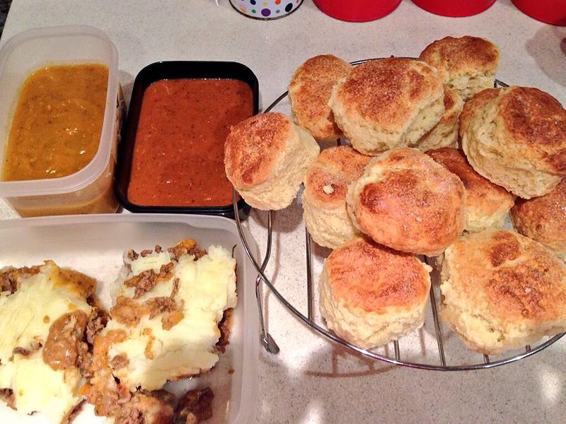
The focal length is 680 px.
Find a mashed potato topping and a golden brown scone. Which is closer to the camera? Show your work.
Mashed potato topping: pixel (173, 316), depth: about 50.6 cm
Golden brown scone: pixel (387, 104), depth: about 45.7 cm
Compare the depths: 45.7 < 50.6
Closer: golden brown scone
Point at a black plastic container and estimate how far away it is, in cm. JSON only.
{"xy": [134, 119], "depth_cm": 60.5}
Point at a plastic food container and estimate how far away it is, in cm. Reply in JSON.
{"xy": [182, 143], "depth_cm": 59.6}
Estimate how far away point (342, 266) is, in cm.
44.6
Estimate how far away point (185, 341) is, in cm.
50.5
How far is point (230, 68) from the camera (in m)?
0.624
